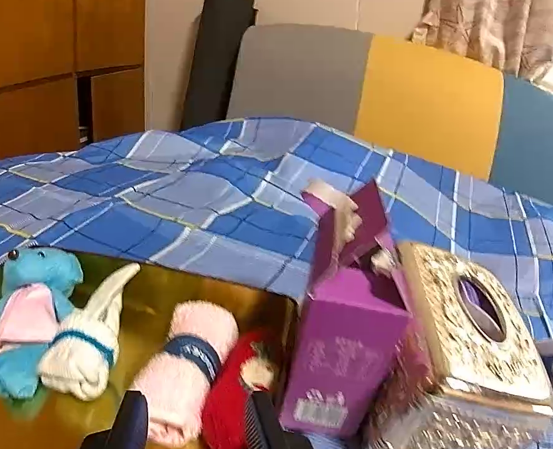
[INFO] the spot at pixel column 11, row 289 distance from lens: 271 mm
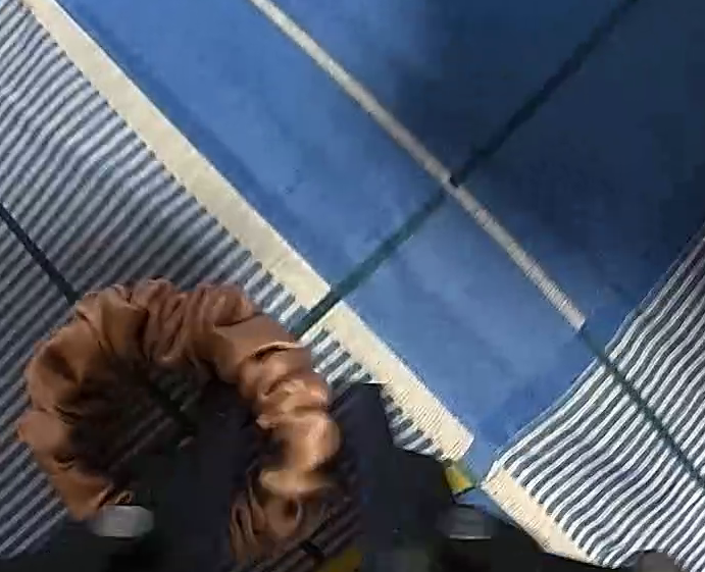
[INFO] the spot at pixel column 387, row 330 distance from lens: 137 mm
